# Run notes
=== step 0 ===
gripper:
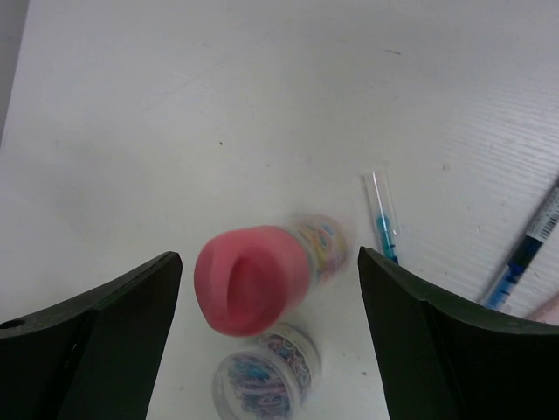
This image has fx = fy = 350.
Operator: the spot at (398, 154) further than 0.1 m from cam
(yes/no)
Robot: yes
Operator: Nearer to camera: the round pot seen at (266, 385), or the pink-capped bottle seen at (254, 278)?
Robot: pink-capped bottle
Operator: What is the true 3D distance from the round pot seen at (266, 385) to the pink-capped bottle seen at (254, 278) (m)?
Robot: 0.123
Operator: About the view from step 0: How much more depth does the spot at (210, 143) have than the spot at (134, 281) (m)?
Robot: 0.175
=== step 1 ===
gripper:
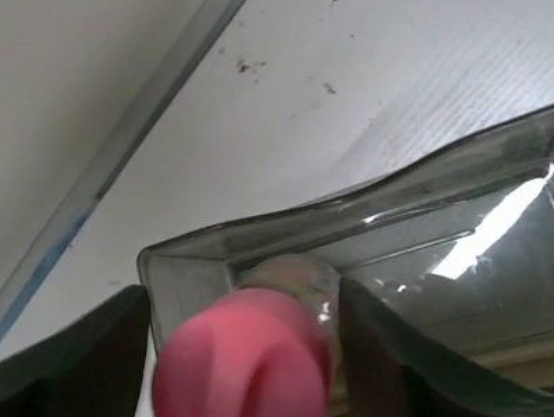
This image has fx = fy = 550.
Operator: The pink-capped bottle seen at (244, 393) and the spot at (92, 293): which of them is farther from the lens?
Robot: spot at (92, 293)
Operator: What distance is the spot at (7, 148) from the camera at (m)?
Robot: 0.261
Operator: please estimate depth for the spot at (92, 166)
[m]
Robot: 0.306
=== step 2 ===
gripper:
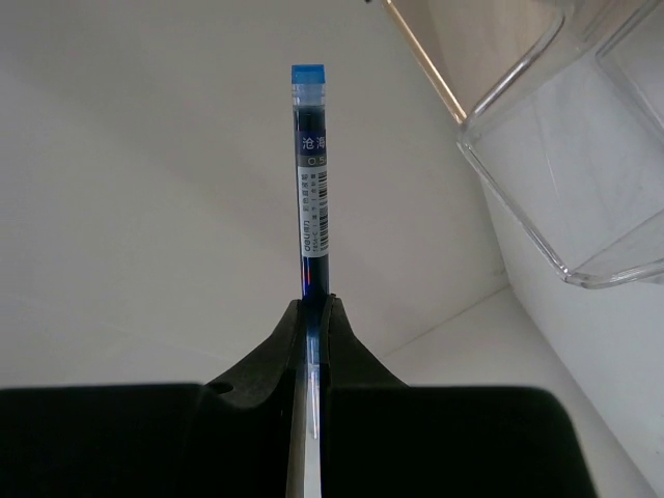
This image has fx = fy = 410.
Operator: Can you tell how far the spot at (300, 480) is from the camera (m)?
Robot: 0.072
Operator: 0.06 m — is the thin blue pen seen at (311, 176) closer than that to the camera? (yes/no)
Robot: no
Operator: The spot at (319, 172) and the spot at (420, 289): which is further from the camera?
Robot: spot at (420, 289)
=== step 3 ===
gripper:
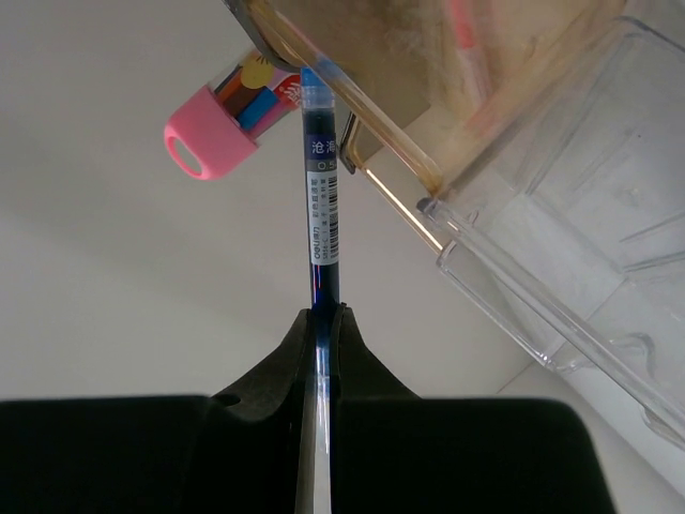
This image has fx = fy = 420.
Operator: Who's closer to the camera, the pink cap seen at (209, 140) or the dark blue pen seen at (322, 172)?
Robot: dark blue pen
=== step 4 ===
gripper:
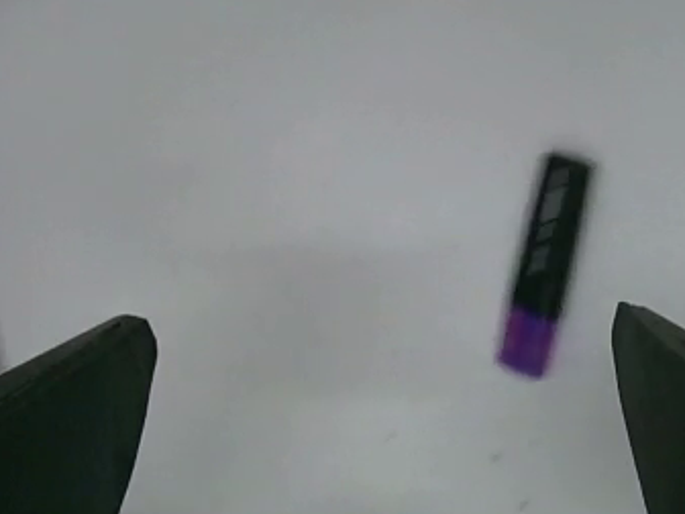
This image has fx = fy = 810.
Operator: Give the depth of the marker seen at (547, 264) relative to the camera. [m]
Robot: 0.354
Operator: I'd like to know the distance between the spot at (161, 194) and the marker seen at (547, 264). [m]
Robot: 0.298
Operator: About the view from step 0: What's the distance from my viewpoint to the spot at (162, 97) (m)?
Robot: 0.300
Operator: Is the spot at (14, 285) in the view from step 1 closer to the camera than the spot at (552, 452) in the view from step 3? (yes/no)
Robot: no
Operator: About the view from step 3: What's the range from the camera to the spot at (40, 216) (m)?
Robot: 0.352
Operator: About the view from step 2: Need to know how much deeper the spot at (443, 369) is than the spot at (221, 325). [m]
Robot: 0.325
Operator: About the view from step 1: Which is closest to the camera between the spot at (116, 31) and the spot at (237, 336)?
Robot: spot at (237, 336)
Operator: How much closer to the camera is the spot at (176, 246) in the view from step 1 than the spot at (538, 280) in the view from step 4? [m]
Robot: 0.149
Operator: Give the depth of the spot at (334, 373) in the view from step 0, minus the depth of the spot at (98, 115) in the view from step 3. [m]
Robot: -0.084
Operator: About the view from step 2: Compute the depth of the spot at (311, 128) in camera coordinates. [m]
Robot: 0.112
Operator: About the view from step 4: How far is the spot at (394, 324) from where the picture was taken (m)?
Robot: 0.441
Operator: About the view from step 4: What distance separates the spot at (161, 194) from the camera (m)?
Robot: 0.558
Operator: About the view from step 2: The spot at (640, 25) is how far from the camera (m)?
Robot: 0.143
